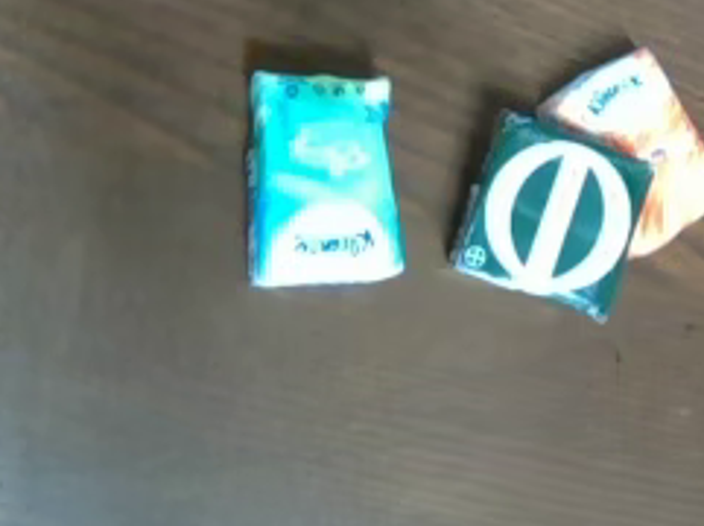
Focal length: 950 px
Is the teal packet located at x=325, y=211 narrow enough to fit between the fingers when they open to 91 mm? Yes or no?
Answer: Yes
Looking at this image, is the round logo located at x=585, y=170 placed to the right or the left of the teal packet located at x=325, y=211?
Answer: Right
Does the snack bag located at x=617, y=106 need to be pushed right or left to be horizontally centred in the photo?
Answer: Left
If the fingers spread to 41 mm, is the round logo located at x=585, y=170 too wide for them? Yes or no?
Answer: Yes
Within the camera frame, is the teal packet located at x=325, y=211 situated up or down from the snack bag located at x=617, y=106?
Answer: Down
